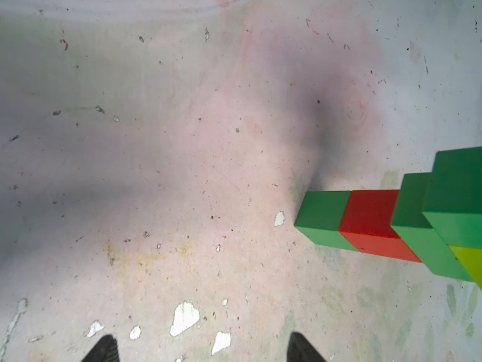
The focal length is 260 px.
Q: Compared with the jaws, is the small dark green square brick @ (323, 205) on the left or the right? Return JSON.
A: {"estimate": "right"}
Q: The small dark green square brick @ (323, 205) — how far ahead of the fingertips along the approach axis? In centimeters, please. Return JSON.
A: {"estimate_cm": 11.2}
